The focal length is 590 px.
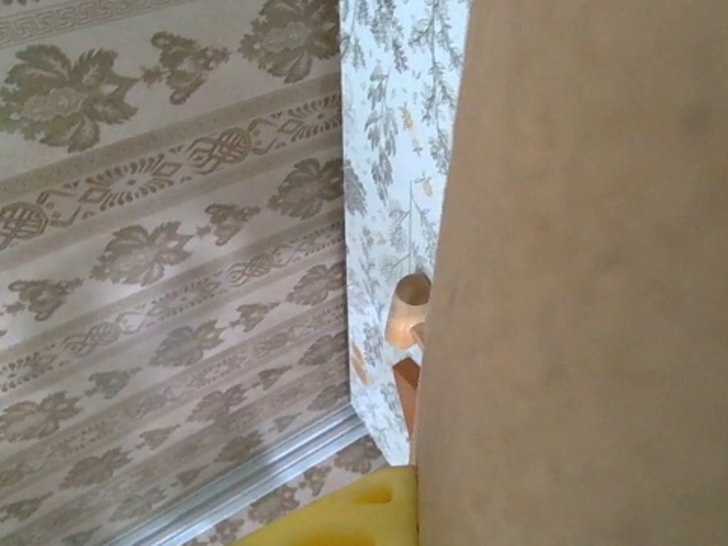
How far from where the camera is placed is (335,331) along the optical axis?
0.701 metres

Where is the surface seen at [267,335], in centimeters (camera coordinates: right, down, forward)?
(-9.9, 6.4, 62.3)

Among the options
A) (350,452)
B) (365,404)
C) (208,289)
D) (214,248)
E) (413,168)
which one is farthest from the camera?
(350,452)

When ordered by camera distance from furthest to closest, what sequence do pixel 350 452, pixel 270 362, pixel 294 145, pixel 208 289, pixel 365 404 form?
1. pixel 350 452
2. pixel 365 404
3. pixel 270 362
4. pixel 208 289
5. pixel 294 145

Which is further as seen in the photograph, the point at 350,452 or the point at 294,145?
the point at 350,452

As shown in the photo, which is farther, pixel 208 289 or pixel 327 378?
pixel 327 378

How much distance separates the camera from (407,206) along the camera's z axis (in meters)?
0.386

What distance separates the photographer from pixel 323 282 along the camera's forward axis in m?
0.604

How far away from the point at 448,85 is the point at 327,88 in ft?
0.495

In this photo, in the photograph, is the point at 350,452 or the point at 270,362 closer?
the point at 270,362

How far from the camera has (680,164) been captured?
0.047 m

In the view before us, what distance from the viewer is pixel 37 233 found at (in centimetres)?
38.4

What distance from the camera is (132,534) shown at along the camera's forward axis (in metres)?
0.797

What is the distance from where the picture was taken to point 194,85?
36.1 centimetres

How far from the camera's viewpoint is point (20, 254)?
1.281 ft

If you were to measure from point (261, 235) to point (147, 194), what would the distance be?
0.111 m

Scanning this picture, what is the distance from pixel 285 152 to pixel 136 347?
221 millimetres

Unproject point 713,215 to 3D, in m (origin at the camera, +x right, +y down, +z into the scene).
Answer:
(0.028, -0.005, 0.045)

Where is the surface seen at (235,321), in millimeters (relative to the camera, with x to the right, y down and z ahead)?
(-121, 46, 573)

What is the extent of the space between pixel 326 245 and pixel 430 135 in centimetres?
25.5

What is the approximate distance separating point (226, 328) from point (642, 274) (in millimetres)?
552

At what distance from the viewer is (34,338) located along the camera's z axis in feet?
1.481

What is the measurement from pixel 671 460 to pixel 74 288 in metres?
0.452
